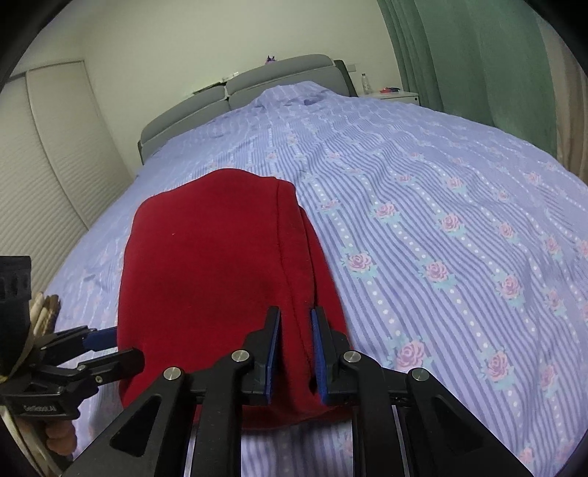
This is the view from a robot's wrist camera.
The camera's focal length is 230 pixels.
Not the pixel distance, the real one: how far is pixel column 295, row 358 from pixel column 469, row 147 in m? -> roughly 0.366 meters
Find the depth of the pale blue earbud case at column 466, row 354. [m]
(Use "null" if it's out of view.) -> null
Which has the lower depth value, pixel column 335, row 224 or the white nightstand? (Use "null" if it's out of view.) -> pixel column 335, row 224
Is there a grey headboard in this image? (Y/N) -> Y
